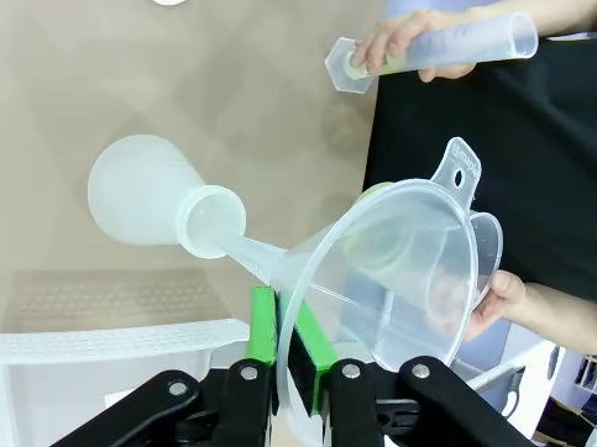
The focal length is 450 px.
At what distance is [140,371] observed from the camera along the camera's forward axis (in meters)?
0.450

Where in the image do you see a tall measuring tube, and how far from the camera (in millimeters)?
(451, 46), 371 millimeters

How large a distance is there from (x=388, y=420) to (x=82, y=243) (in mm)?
365

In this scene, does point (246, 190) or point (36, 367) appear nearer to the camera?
point (36, 367)

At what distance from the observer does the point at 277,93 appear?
19.20 inches

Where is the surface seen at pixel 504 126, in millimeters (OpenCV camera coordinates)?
(244, -111, 482)

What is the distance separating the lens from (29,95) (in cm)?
33.1

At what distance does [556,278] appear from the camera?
0.484 meters

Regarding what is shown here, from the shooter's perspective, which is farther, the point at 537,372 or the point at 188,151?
the point at 537,372

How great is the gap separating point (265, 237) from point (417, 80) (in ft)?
0.930

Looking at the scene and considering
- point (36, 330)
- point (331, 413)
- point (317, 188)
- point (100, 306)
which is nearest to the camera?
point (331, 413)

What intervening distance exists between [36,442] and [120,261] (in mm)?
231

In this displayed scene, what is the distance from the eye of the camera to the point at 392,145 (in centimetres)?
58.6

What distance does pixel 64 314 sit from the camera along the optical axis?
388mm

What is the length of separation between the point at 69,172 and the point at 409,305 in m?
0.324

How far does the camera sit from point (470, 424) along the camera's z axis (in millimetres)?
87

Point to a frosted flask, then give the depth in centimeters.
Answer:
(136, 189), 31.8 centimeters

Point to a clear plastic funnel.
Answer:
(389, 271)

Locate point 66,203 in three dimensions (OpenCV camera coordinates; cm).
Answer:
(-21.2, -1.7, 37.2)

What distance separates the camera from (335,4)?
1.676 ft
